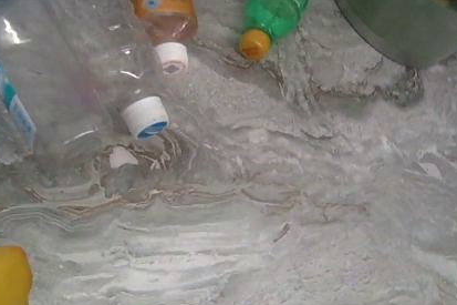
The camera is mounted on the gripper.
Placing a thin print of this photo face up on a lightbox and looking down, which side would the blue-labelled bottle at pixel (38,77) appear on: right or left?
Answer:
Left.
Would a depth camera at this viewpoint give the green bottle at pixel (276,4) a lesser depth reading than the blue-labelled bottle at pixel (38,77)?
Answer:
No.
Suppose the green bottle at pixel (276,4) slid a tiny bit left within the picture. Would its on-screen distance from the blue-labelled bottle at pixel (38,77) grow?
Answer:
No.
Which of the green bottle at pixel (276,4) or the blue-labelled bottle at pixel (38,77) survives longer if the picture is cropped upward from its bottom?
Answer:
The green bottle.
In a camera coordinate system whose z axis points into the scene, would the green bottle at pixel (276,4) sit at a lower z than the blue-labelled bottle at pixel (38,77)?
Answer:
No.
